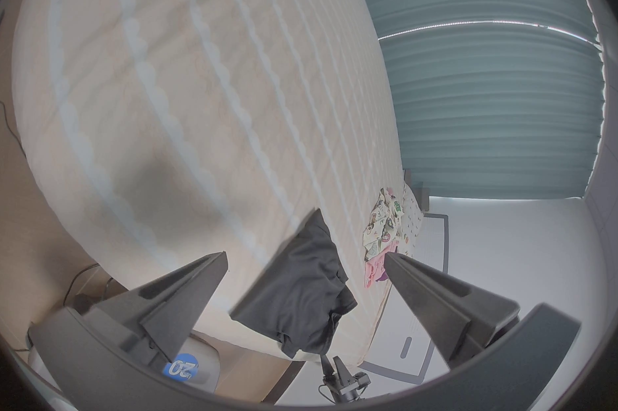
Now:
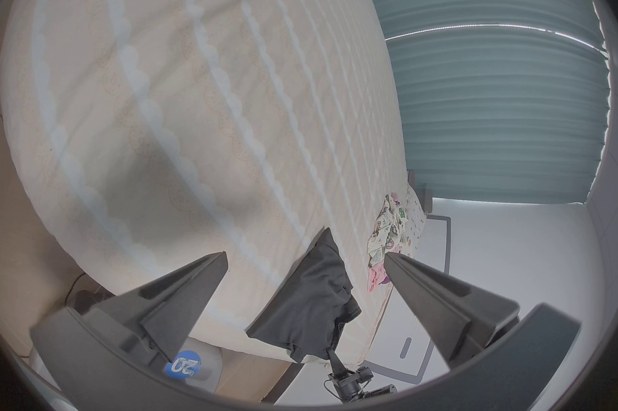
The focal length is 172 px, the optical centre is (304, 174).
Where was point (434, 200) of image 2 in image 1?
[430, 198]
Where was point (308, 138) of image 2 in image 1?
[296, 115]
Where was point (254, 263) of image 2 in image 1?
[237, 235]
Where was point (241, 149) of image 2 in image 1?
[227, 115]
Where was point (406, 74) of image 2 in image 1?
[400, 73]
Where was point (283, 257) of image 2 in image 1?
[269, 233]
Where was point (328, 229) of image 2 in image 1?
[318, 210]
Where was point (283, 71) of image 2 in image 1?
[272, 52]
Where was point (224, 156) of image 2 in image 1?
[210, 119]
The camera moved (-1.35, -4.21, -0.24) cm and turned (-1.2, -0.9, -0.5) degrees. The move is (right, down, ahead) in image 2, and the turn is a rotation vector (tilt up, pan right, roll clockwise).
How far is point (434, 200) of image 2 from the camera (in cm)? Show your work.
Match in image 1: (430, 198)
Lens distortion: too large to triangulate
Depth by eye ≈ 167.7 cm
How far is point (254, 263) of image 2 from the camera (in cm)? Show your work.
Match in image 1: (237, 235)
Lens distortion: too large to triangulate
Depth by eye ≈ 18.6 cm
